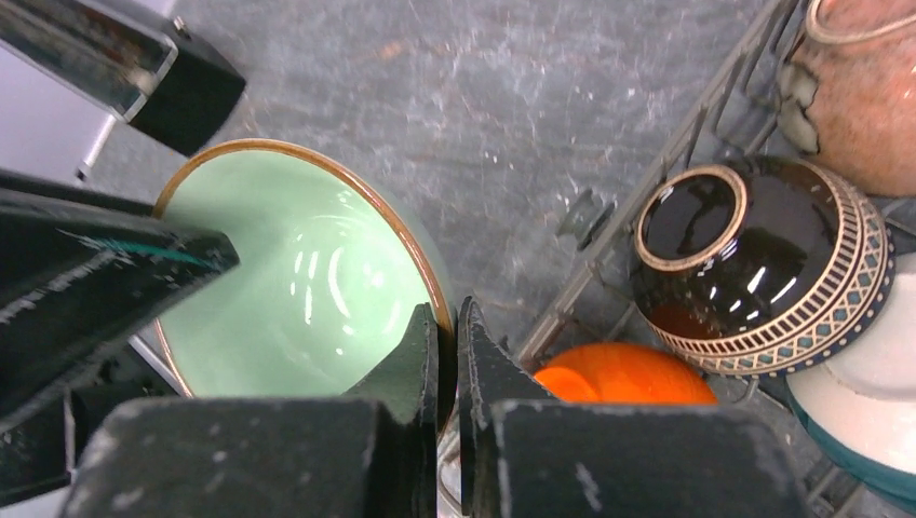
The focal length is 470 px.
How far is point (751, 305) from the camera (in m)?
0.188
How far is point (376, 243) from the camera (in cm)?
16.7
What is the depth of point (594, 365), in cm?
22.4
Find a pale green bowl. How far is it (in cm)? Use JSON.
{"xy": [287, 329], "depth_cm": 18.5}
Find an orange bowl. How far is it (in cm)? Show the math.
Location: (615, 371)
Endpoints: (539, 370), (698, 374)
Apparent size = √((698 - 539)² + (374 - 370)²) = 159 px
Actual size ≈ 7.7 cm
Depth = focal length × actual size / apparent size = 470 × 7.7 / 159 = 22.8 cm
